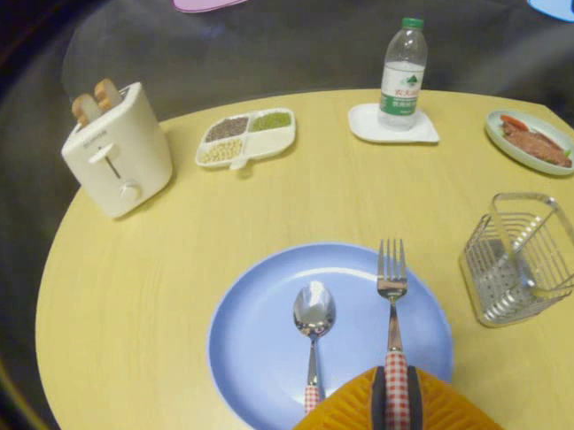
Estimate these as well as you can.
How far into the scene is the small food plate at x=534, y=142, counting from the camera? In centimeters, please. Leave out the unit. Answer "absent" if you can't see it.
35.1

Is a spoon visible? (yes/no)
yes

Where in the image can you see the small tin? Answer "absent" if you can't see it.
absent

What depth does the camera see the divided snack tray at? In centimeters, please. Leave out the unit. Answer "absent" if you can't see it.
44.5

